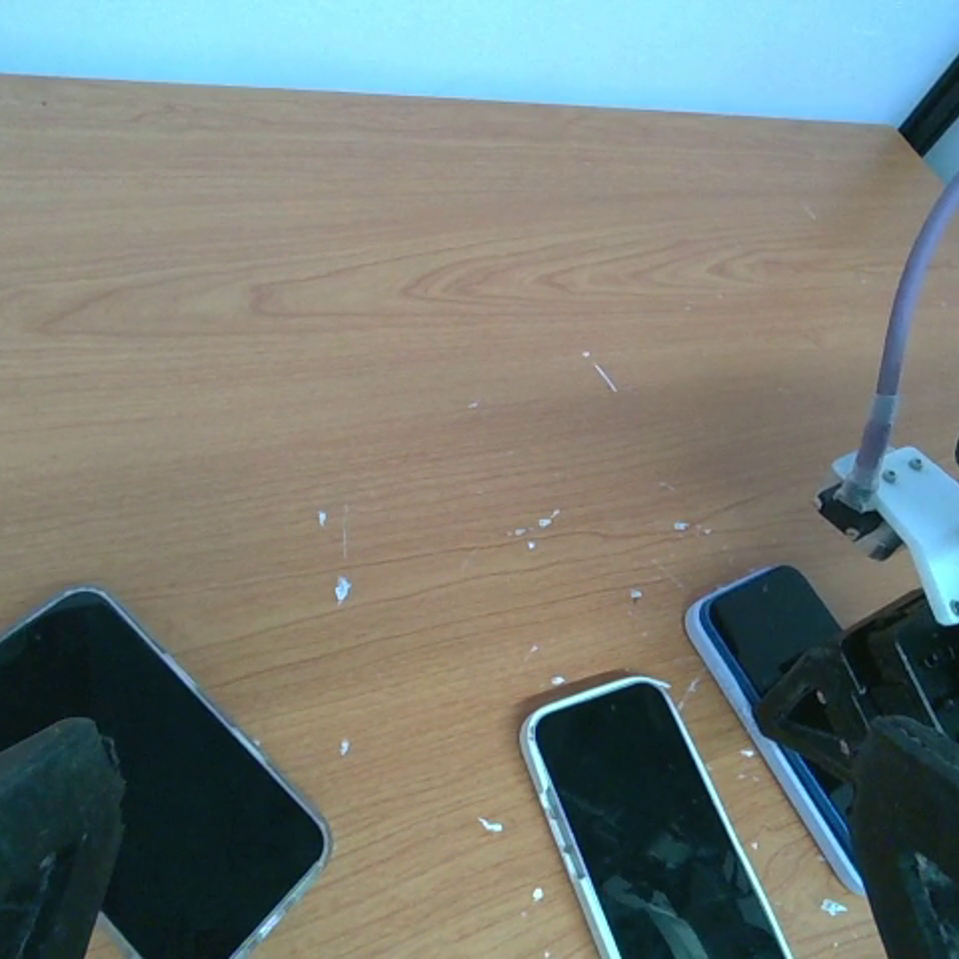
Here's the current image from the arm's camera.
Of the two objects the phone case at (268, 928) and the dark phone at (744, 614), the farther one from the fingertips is the dark phone.
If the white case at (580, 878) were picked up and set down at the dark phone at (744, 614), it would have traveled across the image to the right.
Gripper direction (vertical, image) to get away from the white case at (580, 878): up.
